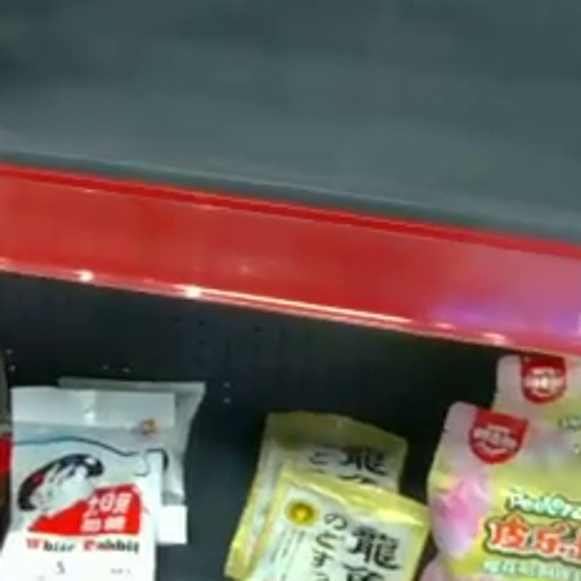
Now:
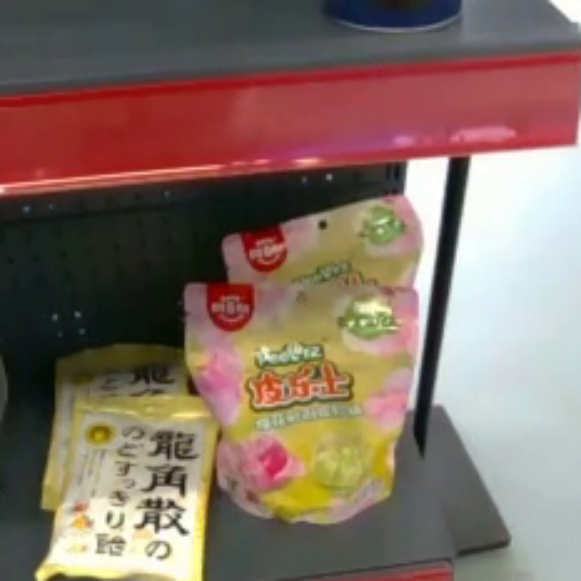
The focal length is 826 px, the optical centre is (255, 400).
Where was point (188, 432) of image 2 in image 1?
[392, 536]
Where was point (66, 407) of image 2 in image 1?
[270, 470]
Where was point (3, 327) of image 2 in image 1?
[228, 368]
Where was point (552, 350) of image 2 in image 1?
out of view
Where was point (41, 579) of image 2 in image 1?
out of view
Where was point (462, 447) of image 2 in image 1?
out of view
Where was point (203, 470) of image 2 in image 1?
out of view
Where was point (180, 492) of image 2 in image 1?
out of view
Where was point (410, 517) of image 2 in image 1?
out of view
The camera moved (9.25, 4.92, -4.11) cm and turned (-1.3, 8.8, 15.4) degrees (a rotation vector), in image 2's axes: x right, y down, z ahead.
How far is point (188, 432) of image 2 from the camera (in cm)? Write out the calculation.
In image 1: (392, 536)
Lens distortion: small
Without the rotation = (392, 536) rotated by (1.3, -8.8, -15.4) degrees = (293, 491)
Shift in x = 293 − 188 = 105 px
Pixels from centre = 293 − 255 = 38 px
Depth = (focal length × move right − pixels from centre × move ahead) ÷ shift = (826 × 9.25 − 38 × (-4.11)) ÷ 105 = (7640.5 − (-156.18)) ÷ 105 = 7796.68 ÷ 105 = 74.3 cm
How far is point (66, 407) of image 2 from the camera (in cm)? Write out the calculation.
In image 1: (270, 470)
Lens distortion: small
Without the rotation = (270, 470) rotated by (1.3, -8.8, -15.4) degrees = (160, 462)
Shift in x = 160 − 66 = 94 px
Pixels from centre = 160 − 255 = -95 px
Depth = (focal length × move right − pixels from centre × move ahead) ÷ shift = (826 × 9.25 − (-95) × (-4.11)) ÷ 94 = (7640.5 − 390.45) ÷ 94 = 7250.05 ÷ 94 = 77.1 cm
